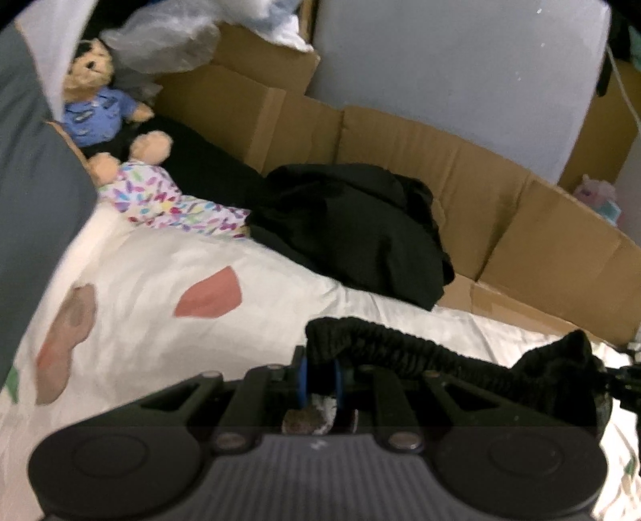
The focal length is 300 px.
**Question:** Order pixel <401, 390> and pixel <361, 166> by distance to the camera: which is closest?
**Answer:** pixel <401, 390>

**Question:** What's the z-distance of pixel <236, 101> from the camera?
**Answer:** 390 millimetres

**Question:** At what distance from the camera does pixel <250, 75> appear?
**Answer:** 357 millimetres

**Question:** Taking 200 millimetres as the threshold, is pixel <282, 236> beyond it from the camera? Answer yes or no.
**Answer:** yes

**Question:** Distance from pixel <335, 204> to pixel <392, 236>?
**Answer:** 81 millimetres

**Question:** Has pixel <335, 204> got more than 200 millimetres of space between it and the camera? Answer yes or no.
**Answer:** yes

